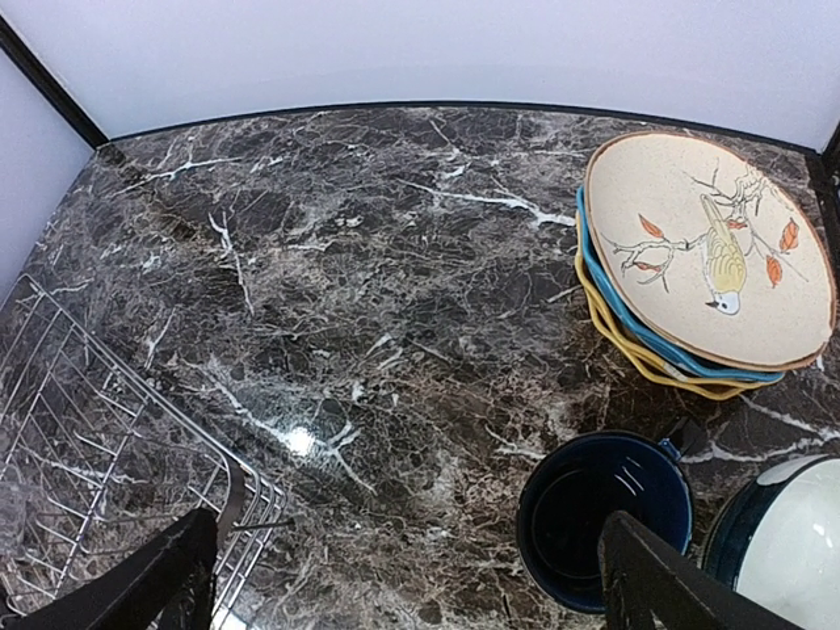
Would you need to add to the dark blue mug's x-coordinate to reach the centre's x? no
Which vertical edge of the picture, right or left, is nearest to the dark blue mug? right
